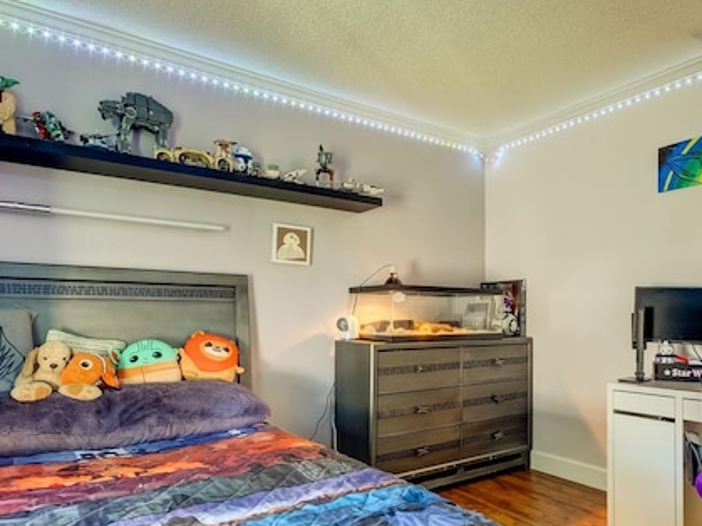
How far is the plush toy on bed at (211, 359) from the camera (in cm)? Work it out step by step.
Edge pixels: (179, 356), (240, 356)
Real size ≈ 31.1 cm
Apparent size = 240 - 179 = 61 px
Focal length ≈ 520 px
Distance from the camera = focal length · real size / apparent size = 520 · 31.1 / 61 = 265.1 cm
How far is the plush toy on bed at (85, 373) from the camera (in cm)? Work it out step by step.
Edge pixels: (59, 381), (119, 381)
Real size ≈ 25.7 cm
Apparent size = 119 - 59 = 60 px
Distance from the camera = focal length · real size / apparent size = 520 · 25.7 / 60 = 222.7 cm
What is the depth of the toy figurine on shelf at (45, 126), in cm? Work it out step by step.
Edge pixels: (16, 125), (74, 132)
Real size ≈ 26.4 cm
Apparent size = √((74 - 16)² + (132 - 125)²) = 58 px
Distance from the camera = focal length · real size / apparent size = 520 · 26.4 / 58 = 236.7 cm
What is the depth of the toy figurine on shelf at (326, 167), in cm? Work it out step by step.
Edge pixels: (322, 145), (322, 185)
Real size ≈ 24.7 cm
Apparent size = 185 - 145 = 40 px
Distance from the camera = focal length · real size / apparent size = 520 · 24.7 / 40 = 321.1 cm
